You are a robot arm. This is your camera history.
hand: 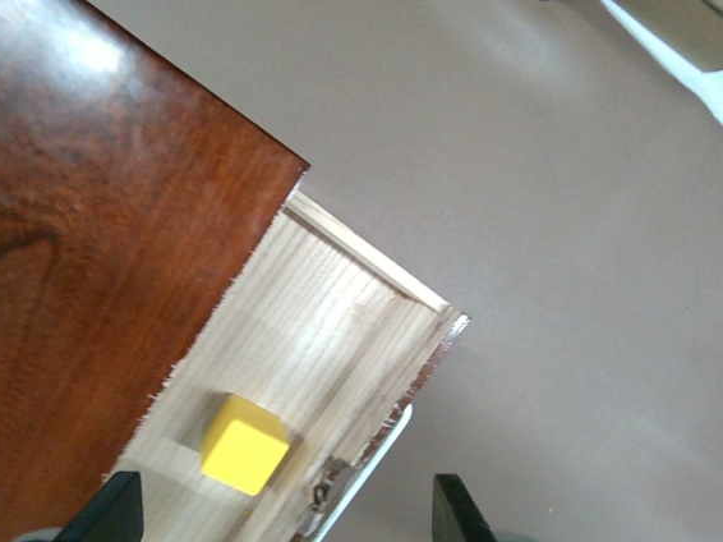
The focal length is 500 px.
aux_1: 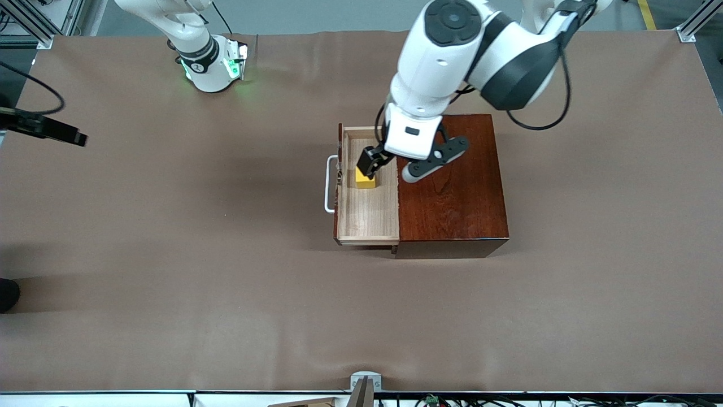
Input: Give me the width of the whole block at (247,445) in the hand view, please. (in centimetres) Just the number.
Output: 6.2
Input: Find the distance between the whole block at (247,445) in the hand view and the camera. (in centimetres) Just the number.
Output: 36.5
